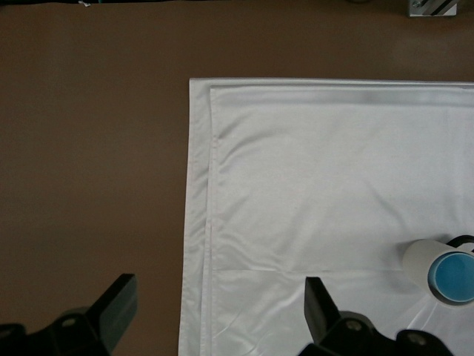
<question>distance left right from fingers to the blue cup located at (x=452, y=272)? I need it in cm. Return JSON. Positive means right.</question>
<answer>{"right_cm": 34.2}</answer>
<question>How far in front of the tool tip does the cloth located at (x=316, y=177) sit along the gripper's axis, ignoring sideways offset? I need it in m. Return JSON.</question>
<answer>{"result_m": 0.380}</answer>
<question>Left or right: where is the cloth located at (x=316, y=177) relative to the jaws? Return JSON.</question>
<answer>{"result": "right"}</answer>
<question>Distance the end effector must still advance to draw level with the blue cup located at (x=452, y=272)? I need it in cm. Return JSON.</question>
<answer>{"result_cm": 27.2}</answer>
